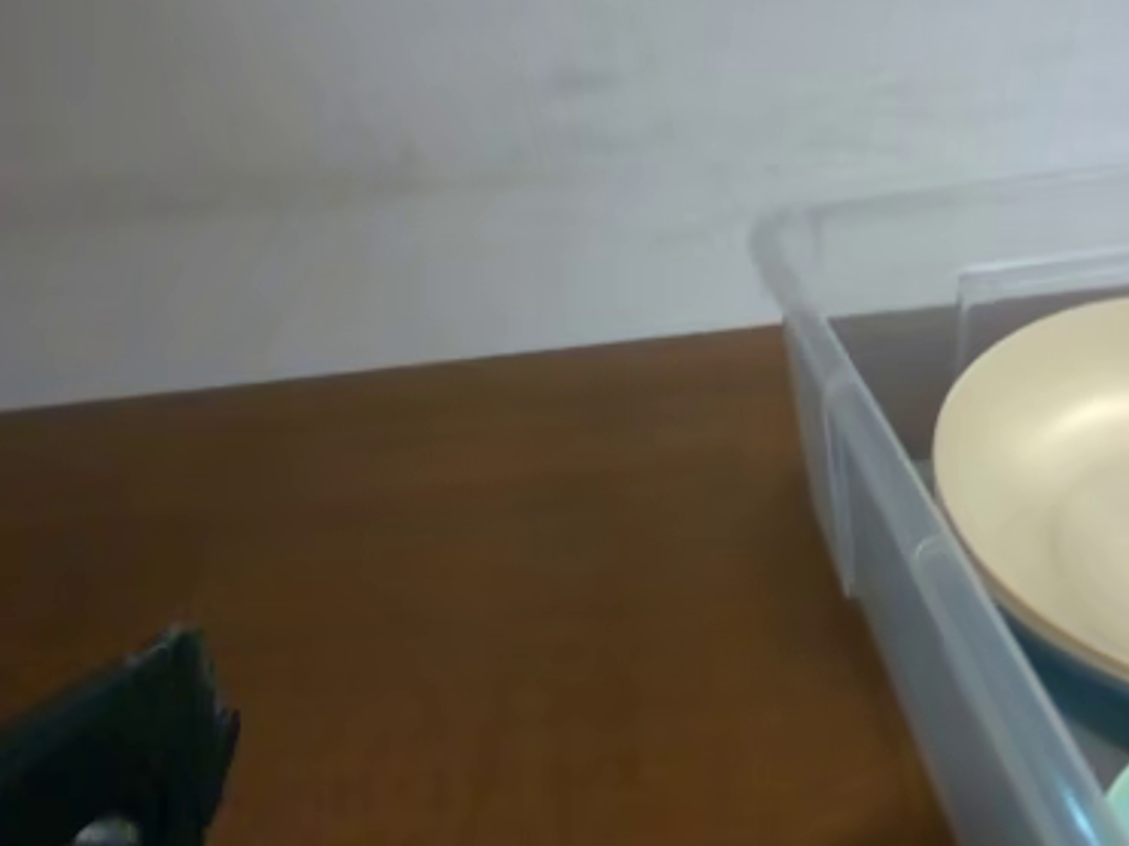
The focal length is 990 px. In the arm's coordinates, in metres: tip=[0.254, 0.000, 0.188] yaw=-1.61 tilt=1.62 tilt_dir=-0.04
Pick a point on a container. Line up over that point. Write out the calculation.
Container: pixel (908, 275)
Going straight down, the gripper lands: below the image
Gap right in the image ~ 0.081 m
Gap up in the image ~ 0.337 m
Image right, in the arm's axes = (cos(yaw), sin(yaw)) = (cos(-1.61), sin(-1.61)) = (-0.039, -0.999)
Image up, in the arm's axes = (-sin(yaw), cos(yaw)) = (0.999, -0.039)
Move = gap right * image right + gap up * image up = 0.081 * (-0.039, -0.999) + 0.337 * (0.999, -0.039) = (0.334, -0.094) m
New position = tip + move = (0.254, 0.000) + (0.334, -0.094) = (0.588, -0.094) m
Distance to move = sqrt(0.334**2 + (-0.094)**2) = 0.347 m
Lined up to begin with (within 0.02 m)? 0.347 >= 0.02, so no
